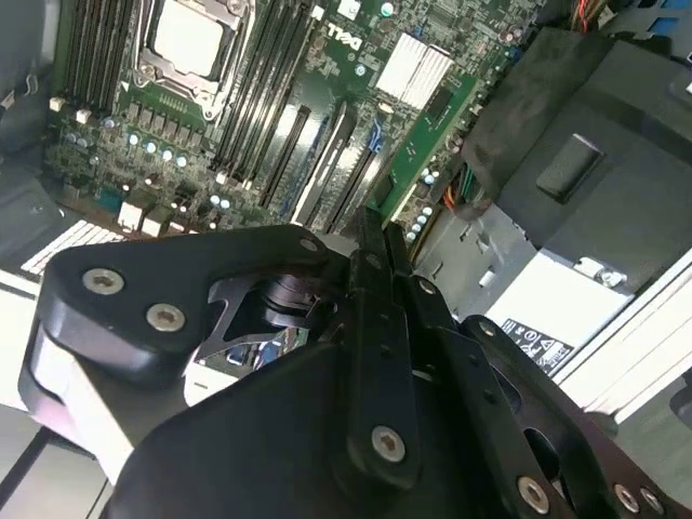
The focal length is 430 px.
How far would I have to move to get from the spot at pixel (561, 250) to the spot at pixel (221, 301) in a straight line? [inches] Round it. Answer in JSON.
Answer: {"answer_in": 8}
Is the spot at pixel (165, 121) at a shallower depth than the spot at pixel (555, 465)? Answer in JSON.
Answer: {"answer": false}
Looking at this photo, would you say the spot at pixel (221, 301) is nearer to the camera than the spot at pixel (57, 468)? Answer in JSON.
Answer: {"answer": true}
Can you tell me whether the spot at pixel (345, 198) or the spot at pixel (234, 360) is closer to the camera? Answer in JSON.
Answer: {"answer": "spot at pixel (234, 360)"}
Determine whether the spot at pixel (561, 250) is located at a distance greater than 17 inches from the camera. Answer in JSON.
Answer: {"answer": false}
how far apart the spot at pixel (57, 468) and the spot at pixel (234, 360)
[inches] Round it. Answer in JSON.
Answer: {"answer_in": 75}
